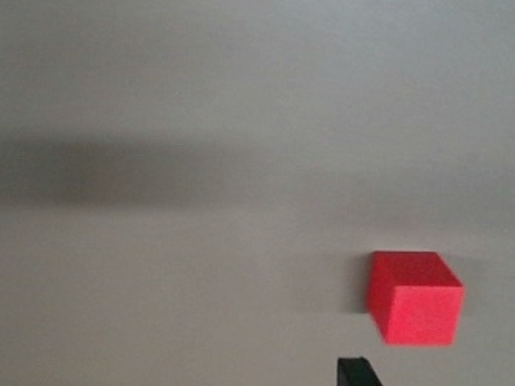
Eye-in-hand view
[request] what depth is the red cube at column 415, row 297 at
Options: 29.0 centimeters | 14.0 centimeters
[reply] 29.0 centimeters
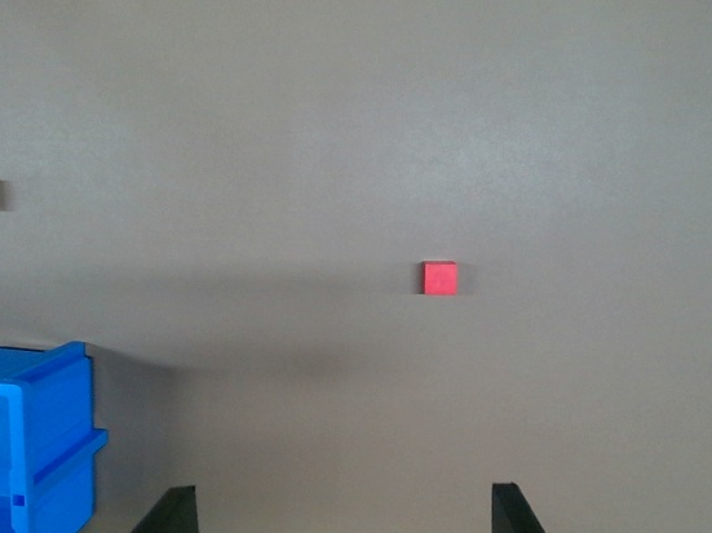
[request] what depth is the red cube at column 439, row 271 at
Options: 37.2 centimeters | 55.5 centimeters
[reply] 55.5 centimeters
